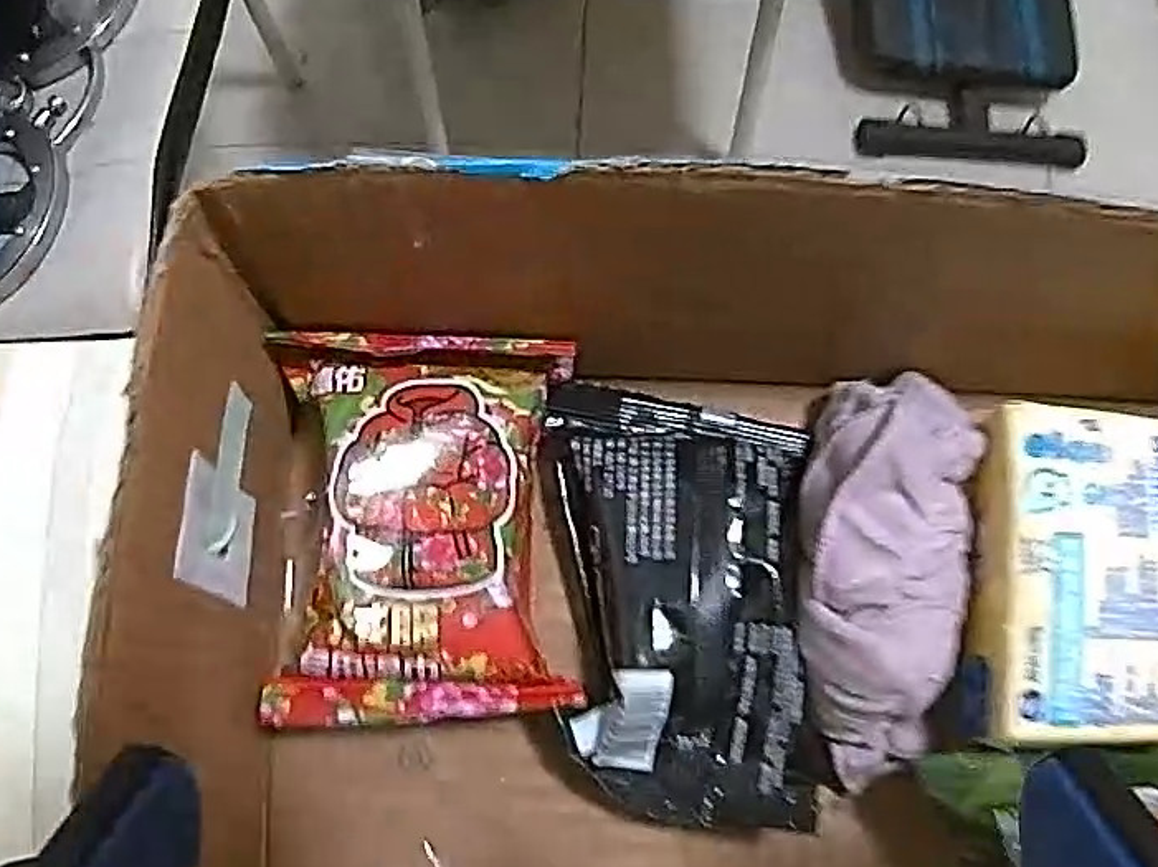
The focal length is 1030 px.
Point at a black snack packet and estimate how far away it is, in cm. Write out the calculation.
Location: (676, 494)
Edges: (675, 402), (685, 825)
Size in pixels = sqrt((685 - 675)^2 + (825 - 402)^2) = 423 px
Actual size: about 11.0 cm
Depth = focal length * actual size / size in pixels = 1030 * 11.0 / 423 = 26.8 cm
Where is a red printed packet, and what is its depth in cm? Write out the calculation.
Location: (418, 630)
Edges: (421, 336), (421, 722)
Size in pixels = 722 - 336 = 386 px
Actual size: about 9.8 cm
Depth = focal length * actual size / size in pixels = 1030 * 9.8 / 386 = 26.2 cm
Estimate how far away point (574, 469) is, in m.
0.27
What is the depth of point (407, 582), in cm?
24.4
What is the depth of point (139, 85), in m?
0.63
